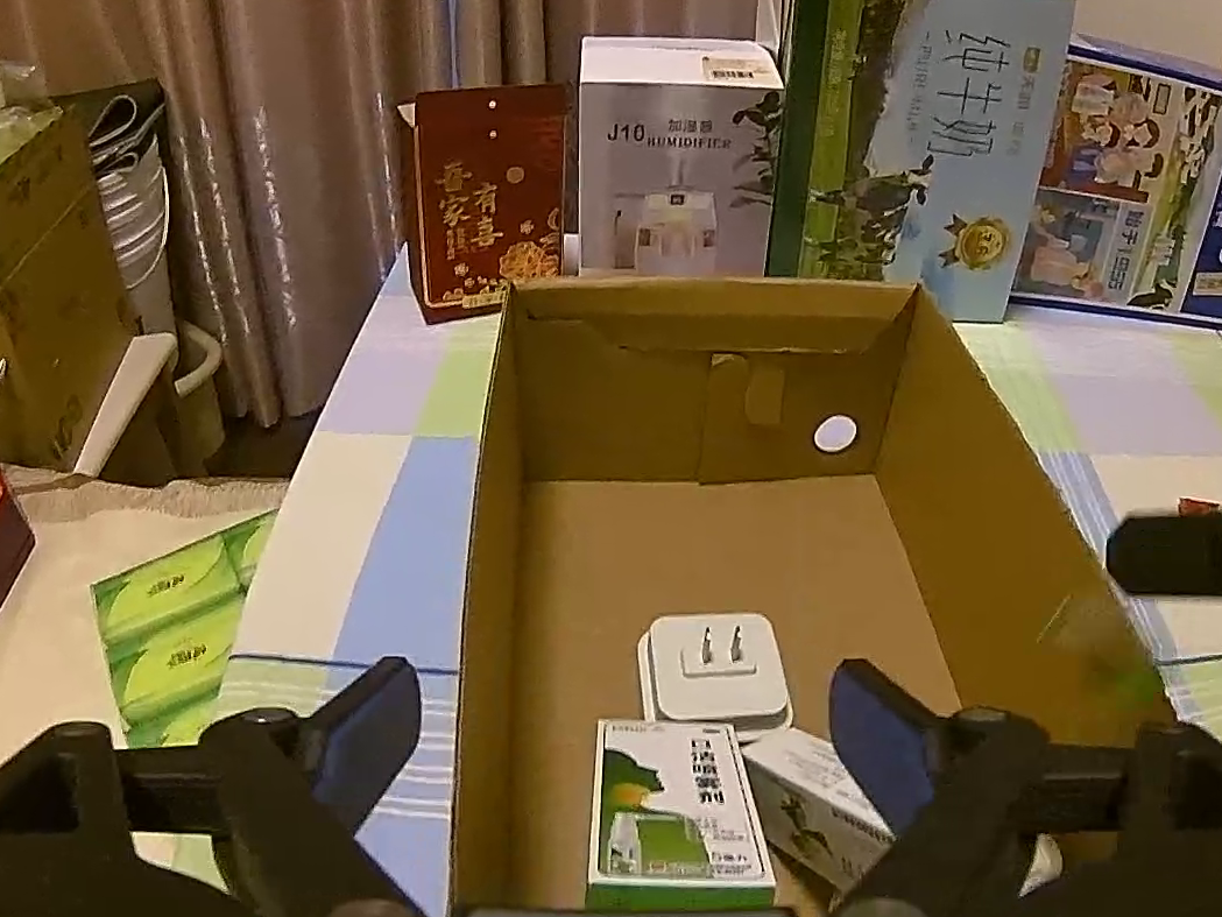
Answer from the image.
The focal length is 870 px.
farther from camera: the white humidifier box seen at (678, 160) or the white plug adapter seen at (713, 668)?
the white humidifier box
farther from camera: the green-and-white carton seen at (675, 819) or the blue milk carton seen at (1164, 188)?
the blue milk carton
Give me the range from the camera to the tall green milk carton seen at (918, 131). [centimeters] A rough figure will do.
54 cm
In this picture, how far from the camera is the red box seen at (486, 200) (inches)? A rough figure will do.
23 in
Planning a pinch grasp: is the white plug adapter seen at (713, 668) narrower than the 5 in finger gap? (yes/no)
yes
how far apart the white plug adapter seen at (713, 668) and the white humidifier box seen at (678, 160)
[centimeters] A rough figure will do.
35 cm
